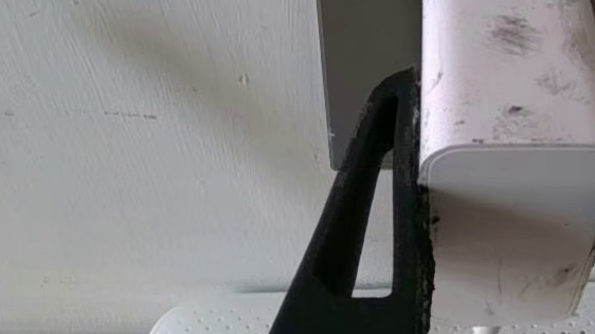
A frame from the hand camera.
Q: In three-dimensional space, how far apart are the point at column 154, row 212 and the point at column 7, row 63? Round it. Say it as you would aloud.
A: six centimetres
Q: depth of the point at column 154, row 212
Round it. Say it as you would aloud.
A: twenty-one centimetres
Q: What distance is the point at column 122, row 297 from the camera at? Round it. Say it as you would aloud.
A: twenty-five centimetres
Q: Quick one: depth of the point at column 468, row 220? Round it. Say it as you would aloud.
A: ten centimetres
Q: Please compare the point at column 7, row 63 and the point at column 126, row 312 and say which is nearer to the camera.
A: the point at column 7, row 63
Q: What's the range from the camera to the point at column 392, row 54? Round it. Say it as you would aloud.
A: fifteen centimetres
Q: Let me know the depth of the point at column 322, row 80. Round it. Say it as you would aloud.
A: seventeen centimetres
